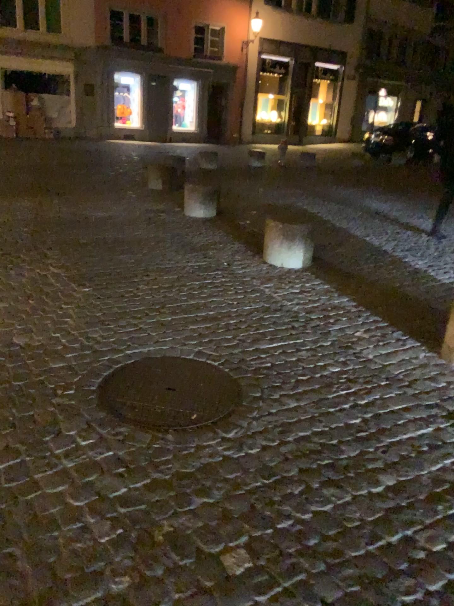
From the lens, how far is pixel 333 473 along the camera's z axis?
204 centimetres

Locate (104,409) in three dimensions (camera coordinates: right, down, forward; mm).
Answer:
(-579, 536, 2352)

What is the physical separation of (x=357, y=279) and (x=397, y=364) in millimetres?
1563

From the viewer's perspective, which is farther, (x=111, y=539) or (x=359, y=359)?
(x=359, y=359)

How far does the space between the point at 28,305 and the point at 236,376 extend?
165cm

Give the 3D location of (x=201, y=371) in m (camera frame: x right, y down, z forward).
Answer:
(-0.14, 0.42, 2.74)

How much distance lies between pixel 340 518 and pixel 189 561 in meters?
0.58

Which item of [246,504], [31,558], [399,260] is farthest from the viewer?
[399,260]

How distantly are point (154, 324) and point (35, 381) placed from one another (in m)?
0.94

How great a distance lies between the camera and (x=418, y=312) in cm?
380

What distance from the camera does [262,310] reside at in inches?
146

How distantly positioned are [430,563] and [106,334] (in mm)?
2149

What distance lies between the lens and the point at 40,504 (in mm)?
1785

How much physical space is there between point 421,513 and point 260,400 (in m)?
0.91

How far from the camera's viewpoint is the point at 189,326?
10.9 feet

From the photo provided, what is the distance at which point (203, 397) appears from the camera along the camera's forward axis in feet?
8.22

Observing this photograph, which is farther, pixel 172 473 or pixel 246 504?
pixel 172 473

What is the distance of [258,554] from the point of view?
163 cm

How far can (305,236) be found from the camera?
16.0ft

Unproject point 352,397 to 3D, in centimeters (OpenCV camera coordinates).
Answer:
(67, 54, 263)

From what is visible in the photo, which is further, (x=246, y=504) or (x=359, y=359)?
(x=359, y=359)

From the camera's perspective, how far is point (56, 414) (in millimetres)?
2295

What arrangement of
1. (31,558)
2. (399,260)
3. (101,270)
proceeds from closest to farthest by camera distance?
(31,558)
(101,270)
(399,260)
